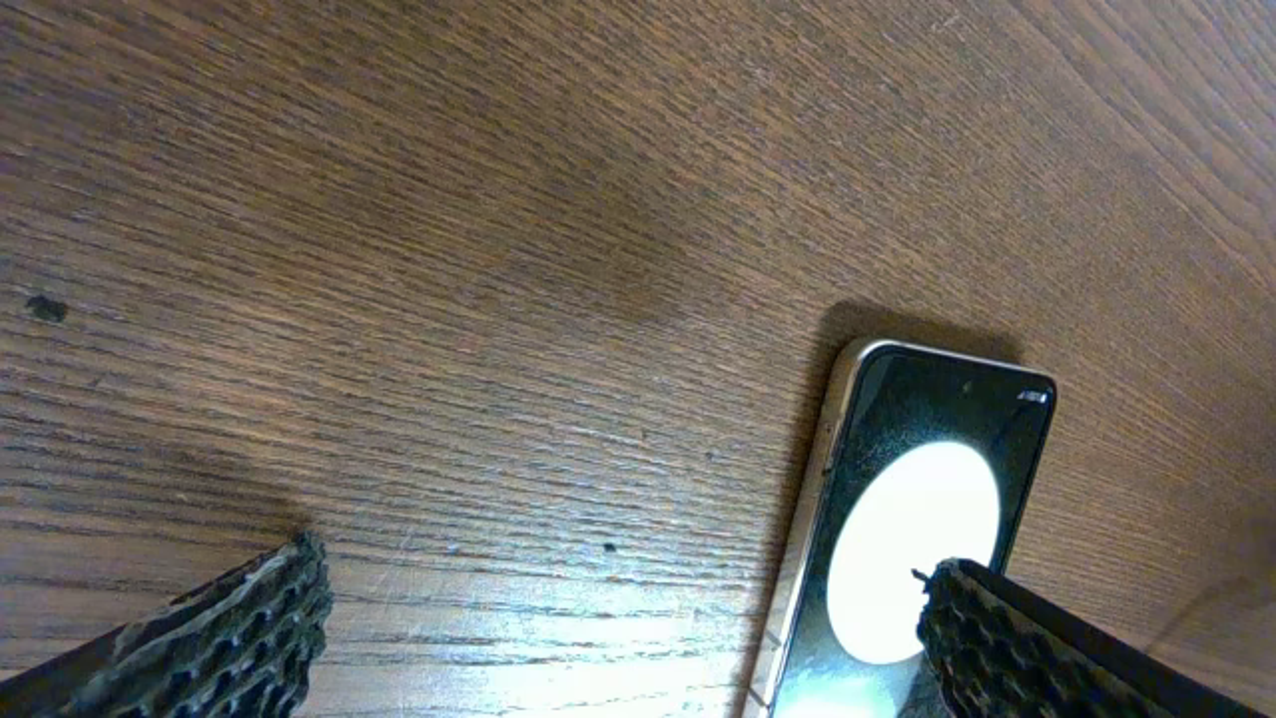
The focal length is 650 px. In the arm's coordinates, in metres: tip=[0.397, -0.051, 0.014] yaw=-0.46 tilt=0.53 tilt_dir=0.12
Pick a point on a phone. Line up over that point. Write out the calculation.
Phone: pixel (932, 425)
Where the gripper would land: (568, 518)
Gap right in the image ~ 0.084 m
Gap up in the image ~ 0.010 m
Image right, in the arm's axes = (cos(yaw), sin(yaw)) = (cos(-0.46), sin(-0.46)) = (0.896, -0.444)
Image up, in the arm's axes = (-sin(yaw), cos(yaw)) = (0.444, 0.896)
Move = gap right * image right + gap up * image up = 0.084 * (0.896, -0.444) + 0.010 * (0.444, 0.896) = (0.080, -0.028) m
Target = tip + move = (0.397, -0.051) + (0.080, -0.028) = (0.477, -0.079) m
Distance to move = sqrt(0.080**2 + (-0.028)**2) = 0.085 m
Lined up to begin with (within 0.02 m)? 0.085 >= 0.02, so no
